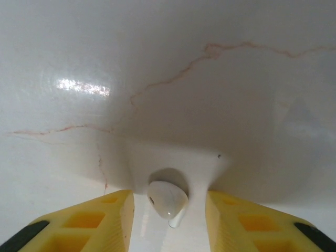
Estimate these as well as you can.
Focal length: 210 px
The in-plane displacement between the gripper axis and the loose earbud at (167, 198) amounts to 1 mm left and 7 mm up.
